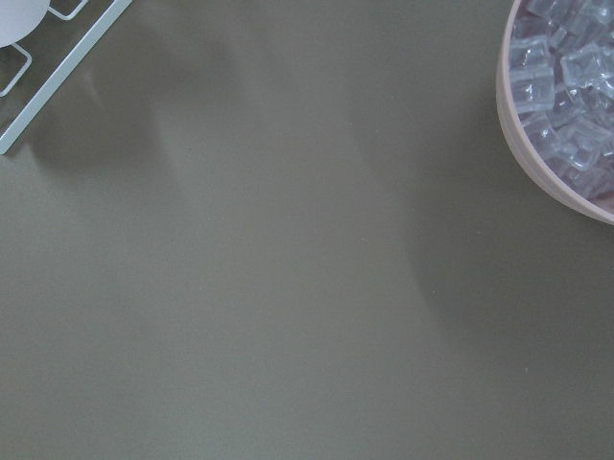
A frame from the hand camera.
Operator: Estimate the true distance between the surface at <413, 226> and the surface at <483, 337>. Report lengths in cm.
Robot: 10.1
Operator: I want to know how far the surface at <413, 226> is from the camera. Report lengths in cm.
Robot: 35.4
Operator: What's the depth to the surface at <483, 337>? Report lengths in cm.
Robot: 34.7
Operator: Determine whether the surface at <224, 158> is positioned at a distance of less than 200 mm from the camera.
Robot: no
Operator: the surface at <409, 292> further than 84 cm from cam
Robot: no
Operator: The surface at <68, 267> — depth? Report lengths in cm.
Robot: 38.1
